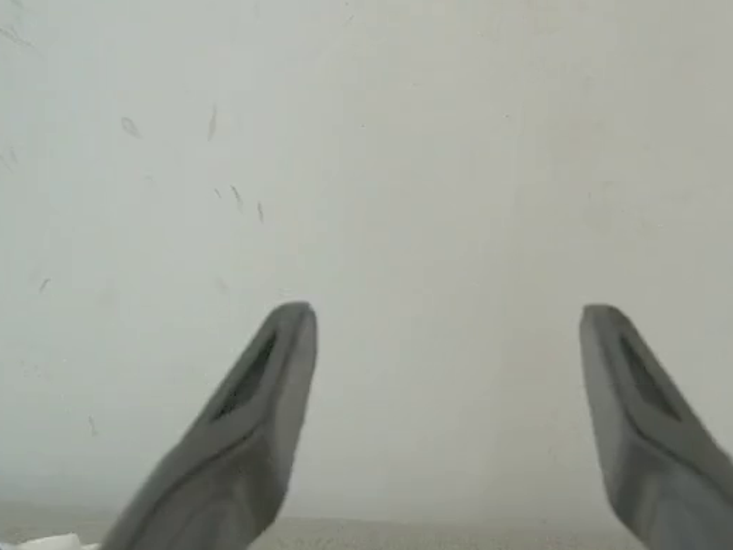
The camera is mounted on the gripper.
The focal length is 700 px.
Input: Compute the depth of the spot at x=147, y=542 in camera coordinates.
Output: approx. 74 millimeters
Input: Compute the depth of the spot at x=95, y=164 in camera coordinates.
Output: approx. 553 millimeters
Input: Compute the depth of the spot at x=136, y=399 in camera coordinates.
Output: approx. 615 millimeters
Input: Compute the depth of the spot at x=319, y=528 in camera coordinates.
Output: approx. 490 millimeters
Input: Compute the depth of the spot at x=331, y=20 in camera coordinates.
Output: approx. 496 millimeters
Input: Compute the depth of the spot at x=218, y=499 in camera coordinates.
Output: approx. 80 millimeters
